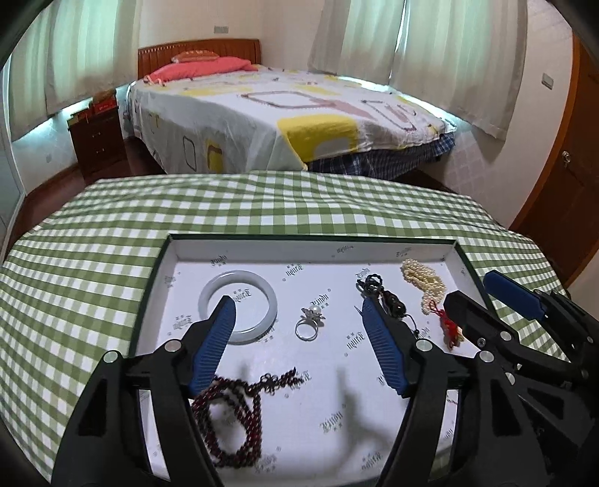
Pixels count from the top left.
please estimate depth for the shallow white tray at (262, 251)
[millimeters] 223
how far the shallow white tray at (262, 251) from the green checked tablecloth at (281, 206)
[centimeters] 9.3
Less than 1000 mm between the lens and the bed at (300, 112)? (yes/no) Yes
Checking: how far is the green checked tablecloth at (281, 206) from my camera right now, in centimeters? 29.7
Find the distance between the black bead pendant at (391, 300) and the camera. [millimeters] 202
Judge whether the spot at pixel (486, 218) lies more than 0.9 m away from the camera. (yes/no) No
